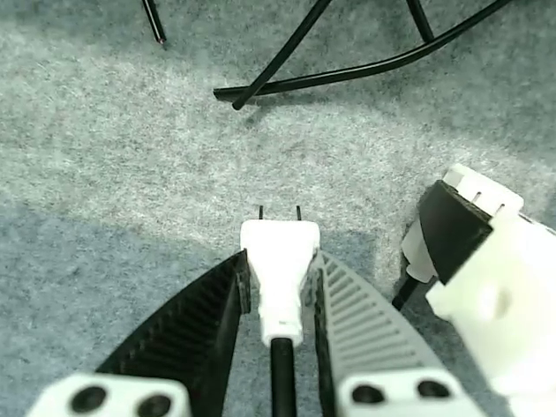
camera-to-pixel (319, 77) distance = 154 mm
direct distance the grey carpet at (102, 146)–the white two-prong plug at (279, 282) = 108 mm
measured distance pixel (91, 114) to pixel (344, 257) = 134 mm
